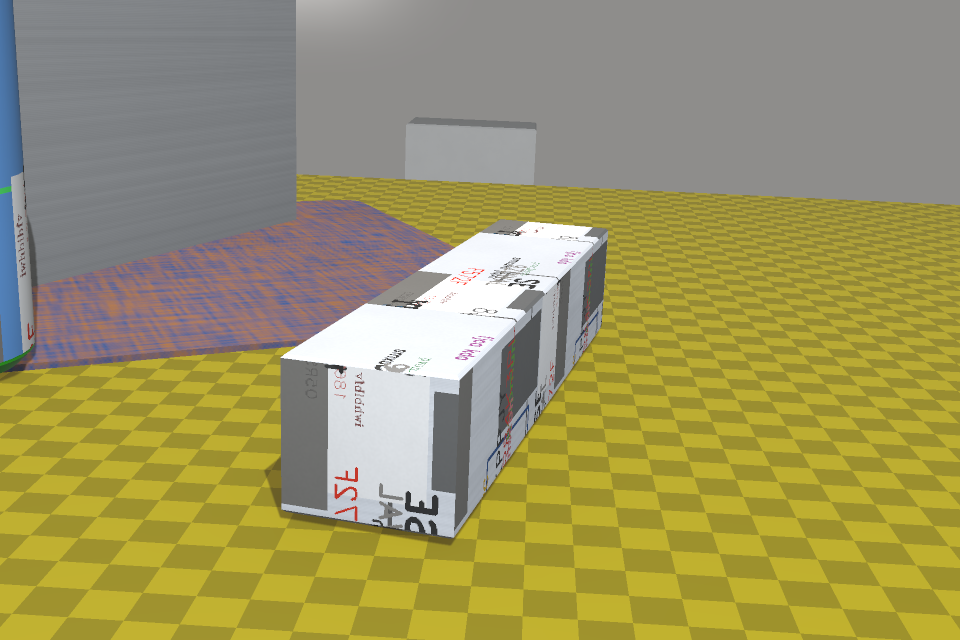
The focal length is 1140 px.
How distant is the point at <923, 607> from the box at pixel <438, 378>? Round it.
4 inches

Checking: how far is the box at pixel <438, 378> from my camera right now? Round it.
9 inches

Tell me how far into the scene the point at <829, 374> sits, measured from the camera. Round it.
15 inches

depth from camera for the point at <915, 612>
Round it.
9 inches

Give me the depth of the point at <377, 355>. Round it.
10 inches

Depth to the point at <543, 330>, please. Round it.
12 inches

Roughly how far is the point at <829, 374> from the point at <377, 355> in the actual scene? Round it.
8 inches

How far does the camera sit from the point at <158, 382>? Round it.
14 inches

